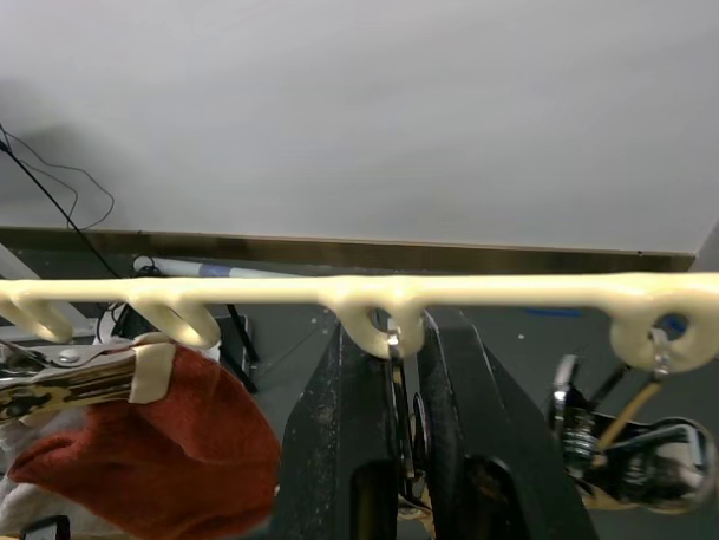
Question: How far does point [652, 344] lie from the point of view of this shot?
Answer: It's roughly 7 centimeters from the lens.

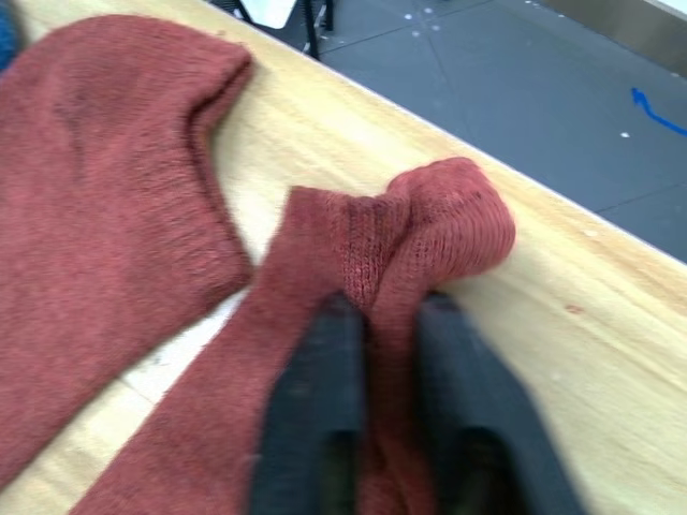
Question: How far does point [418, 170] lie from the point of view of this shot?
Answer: It's roughly 12 centimeters from the lens.

